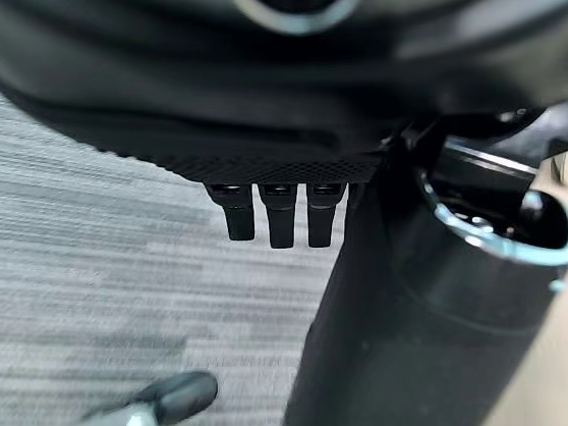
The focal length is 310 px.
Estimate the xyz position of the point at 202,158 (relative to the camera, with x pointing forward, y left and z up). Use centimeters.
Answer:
(7.6, 1.9, 1.3)

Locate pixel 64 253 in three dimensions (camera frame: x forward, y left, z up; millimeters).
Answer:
(583, 385, -71)

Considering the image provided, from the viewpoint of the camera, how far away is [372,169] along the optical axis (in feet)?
0.275

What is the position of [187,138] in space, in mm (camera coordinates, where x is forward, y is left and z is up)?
(65, 19, 15)

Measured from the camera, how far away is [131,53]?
5.1 centimetres

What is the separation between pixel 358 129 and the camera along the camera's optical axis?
2.42 inches

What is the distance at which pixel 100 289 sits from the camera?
22.60 inches

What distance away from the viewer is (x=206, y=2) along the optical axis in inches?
1.76

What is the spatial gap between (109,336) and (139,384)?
96 mm

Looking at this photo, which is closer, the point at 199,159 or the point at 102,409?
the point at 199,159

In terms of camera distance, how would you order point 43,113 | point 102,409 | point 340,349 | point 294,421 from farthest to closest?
point 102,409, point 294,421, point 340,349, point 43,113

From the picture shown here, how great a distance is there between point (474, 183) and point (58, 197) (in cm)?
71.1

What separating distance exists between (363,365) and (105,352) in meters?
0.599

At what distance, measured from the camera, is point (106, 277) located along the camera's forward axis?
58.1 centimetres

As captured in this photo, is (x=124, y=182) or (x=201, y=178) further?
(x=124, y=182)

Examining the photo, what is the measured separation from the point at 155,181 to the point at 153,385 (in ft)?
1.209

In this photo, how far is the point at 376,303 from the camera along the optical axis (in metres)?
0.072

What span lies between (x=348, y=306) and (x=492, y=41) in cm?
6.4

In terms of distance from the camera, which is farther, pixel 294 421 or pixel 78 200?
pixel 78 200

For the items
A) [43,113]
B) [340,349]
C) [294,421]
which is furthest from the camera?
[294,421]

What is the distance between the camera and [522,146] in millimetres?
58

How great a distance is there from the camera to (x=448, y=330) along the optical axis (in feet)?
0.209

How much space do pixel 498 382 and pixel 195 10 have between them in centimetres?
10.6
